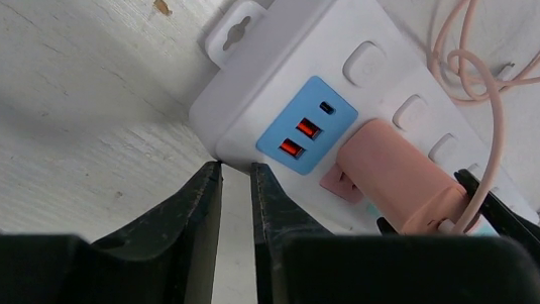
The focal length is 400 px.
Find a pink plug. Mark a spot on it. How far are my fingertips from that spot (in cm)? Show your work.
Where the fingertips would meet: pixel (235, 171), depth ≈ 14.9 cm
Pink plug: pixel (413, 193), depth ≈ 13.7 cm
Ahead = object depth - fingertip depth = 13.7 - 14.9 = -1.2 cm
Right of the fingertips ≈ 6.2 cm
Down from the fingertips ≈ 0.6 cm
Distance = sqrt(ahead^2 + right^2 + down^2) = sqrt((-1.2)^2 + 6.2^2 + 0.6^2) = 6.3 cm
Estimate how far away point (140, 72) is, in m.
0.14
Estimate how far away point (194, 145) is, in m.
0.17
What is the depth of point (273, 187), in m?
0.11
